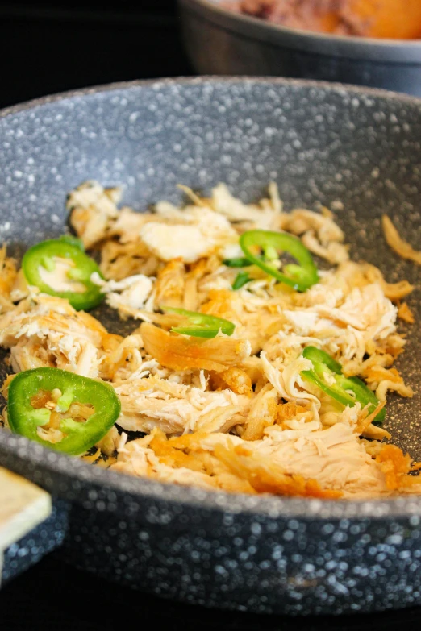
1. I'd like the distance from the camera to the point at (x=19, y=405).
30.2cm
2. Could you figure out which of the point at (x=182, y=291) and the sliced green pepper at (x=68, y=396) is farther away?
the point at (x=182, y=291)
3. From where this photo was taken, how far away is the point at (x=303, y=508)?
23.3cm
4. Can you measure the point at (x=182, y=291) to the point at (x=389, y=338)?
7.4cm
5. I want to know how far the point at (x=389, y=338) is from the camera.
36.4cm
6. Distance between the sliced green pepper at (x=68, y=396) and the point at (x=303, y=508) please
10.0cm
